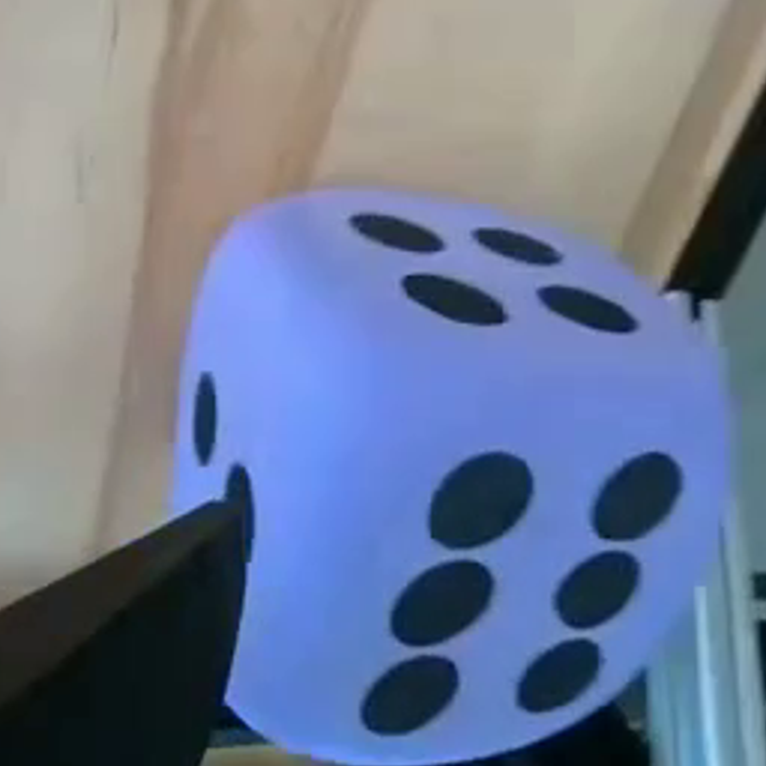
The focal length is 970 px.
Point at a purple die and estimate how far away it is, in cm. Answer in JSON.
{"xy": [450, 525], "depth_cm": 13.6}
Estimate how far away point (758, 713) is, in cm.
21.9
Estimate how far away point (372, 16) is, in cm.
17.6
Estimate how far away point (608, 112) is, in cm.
20.7
